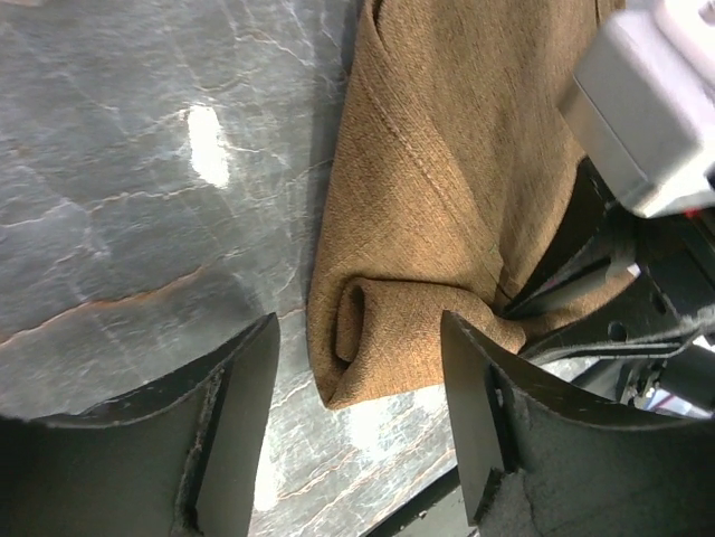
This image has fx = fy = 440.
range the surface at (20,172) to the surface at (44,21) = 3 centimeters
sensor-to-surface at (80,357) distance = 12 centimeters
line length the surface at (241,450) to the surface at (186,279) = 6 centimeters
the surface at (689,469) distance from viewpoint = 4 centimeters
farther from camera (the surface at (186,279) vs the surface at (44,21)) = the surface at (186,279)
